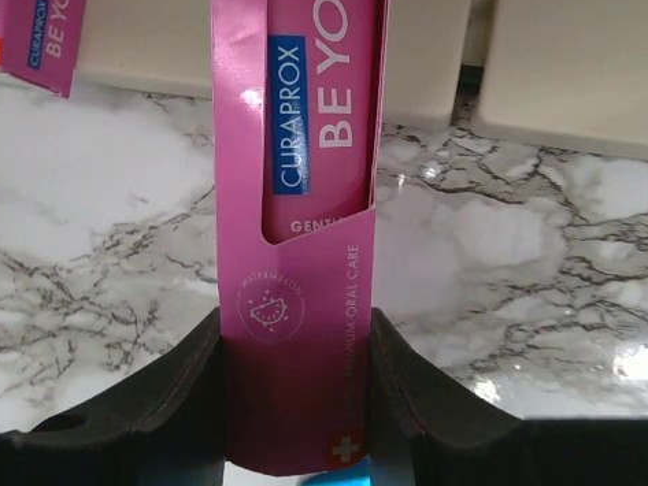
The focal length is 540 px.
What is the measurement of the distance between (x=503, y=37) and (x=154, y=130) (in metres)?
0.135

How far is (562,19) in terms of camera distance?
16.4 cm

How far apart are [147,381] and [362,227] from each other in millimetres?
53

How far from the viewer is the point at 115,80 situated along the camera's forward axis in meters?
0.195

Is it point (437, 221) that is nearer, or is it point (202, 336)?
point (202, 336)

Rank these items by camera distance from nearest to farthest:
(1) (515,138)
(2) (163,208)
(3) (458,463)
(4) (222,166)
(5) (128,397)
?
(3) (458,463)
(5) (128,397)
(4) (222,166)
(1) (515,138)
(2) (163,208)

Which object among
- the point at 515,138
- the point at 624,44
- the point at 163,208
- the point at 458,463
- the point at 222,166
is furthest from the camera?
the point at 163,208

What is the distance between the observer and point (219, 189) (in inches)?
4.34

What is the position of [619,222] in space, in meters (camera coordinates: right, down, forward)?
(0.106, -0.007, 0.190)

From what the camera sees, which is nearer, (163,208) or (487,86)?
(487,86)

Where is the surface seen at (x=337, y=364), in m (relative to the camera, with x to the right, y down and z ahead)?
(0.003, 0.028, 0.121)

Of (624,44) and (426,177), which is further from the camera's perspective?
(426,177)

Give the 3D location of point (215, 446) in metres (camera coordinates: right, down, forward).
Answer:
(-0.021, 0.040, 0.104)

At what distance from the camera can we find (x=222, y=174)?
4.31 inches

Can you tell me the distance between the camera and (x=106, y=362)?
22.8cm

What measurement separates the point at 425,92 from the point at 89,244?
149mm

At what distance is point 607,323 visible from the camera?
193 mm

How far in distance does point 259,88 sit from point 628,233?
5.88 inches

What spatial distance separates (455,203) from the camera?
7.84 inches

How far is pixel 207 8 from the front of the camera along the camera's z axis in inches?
7.16

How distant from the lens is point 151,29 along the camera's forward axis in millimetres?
186

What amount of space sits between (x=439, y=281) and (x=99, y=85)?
0.517 ft

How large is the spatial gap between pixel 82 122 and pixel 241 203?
145 mm
